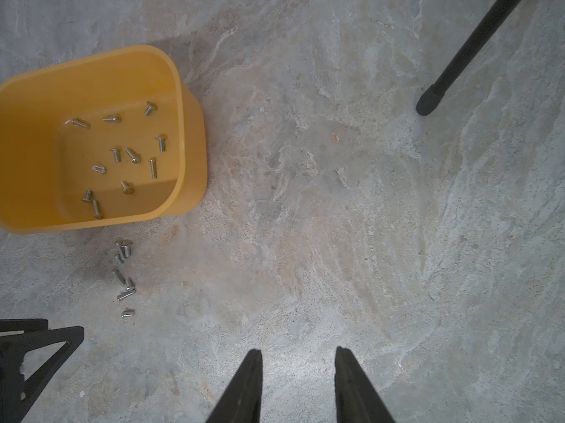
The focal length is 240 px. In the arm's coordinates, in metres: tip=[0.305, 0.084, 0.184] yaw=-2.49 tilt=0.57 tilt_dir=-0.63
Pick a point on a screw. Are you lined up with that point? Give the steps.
Screw: at (135, 157)
Going straight down, the gripper lands at: (327, 285)
Gap right in the picture ~ -0.244 m
Gap up in the picture ~ 0.145 m
Picture right, in the arm's axes = (cos(yaw), sin(yaw)) = (cos(-2.49), sin(-2.49)) = (-0.795, -0.606)
Picture up, in the arm's axes = (-sin(yaw), cos(yaw)) = (0.606, -0.795)
Move = gap right * picture right + gap up * picture up = -0.244 * (-0.795, -0.606) + 0.145 * (0.606, -0.795) = (0.282, 0.033) m
New position = tip + move = (0.305, 0.084) + (0.282, 0.033) = (0.587, 0.117) m
Length of the move = sqrt(0.282**2 + 0.033**2) = 0.284 m
Lined up (within 0.02 m)? 0.284 >= 0.02, so no
